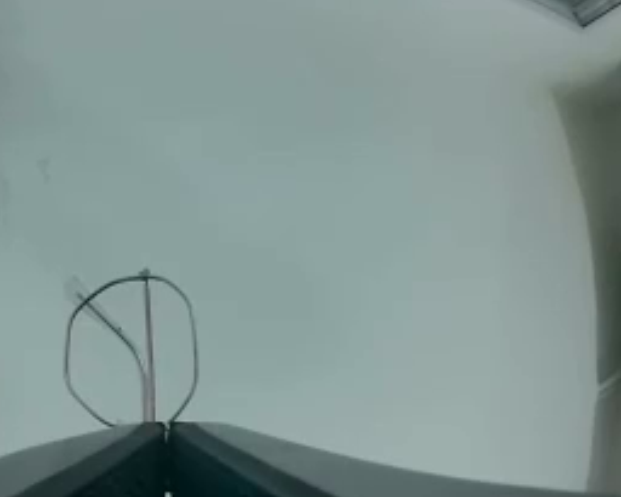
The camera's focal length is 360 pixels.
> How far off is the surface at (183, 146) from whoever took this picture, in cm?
59.7 cm.
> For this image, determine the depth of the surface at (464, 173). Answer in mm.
I'd estimate 887 mm.
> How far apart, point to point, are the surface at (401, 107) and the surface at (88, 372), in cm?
I get 81.0 cm.
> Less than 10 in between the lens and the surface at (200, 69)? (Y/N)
N
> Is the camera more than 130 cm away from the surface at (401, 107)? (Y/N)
N
